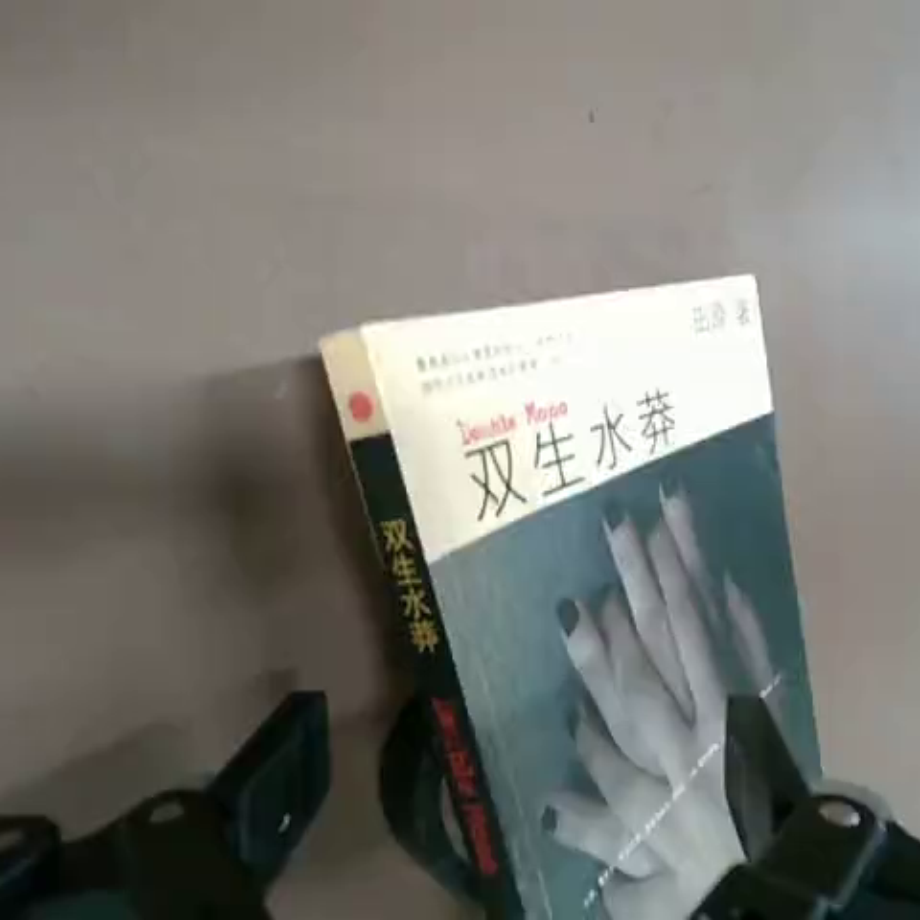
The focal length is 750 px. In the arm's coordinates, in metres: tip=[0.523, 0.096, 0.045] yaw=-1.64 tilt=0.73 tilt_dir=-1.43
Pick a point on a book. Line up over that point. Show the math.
Book: at (564, 459)
Spot straight below the gripper: (499, 699)
Gap right in the image ≈ 0.027 m
Gap up in the image ≈ 0.054 m
Image right, in the arm's axes = (cos(yaw), sin(yaw)) = (cos(-1.64), sin(-1.64)) = (-0.069, -0.998)
Image up, in the arm's axes = (-sin(yaw), cos(yaw)) = (0.998, -0.069)
Move = gap right × image right + gap up × image up = 0.027 × (-0.069, -0.998) + 0.054 × (0.998, -0.069) = (0.052, -0.031) m
Target = tip + move = (0.523, 0.096) + (0.052, -0.031) = (0.575, 0.065) m
Length of the move = √(0.052² + (-0.031)²) = 0.061 m
Already lined up (within 0.02 m)? 0.061 ≥ 0.02, so no
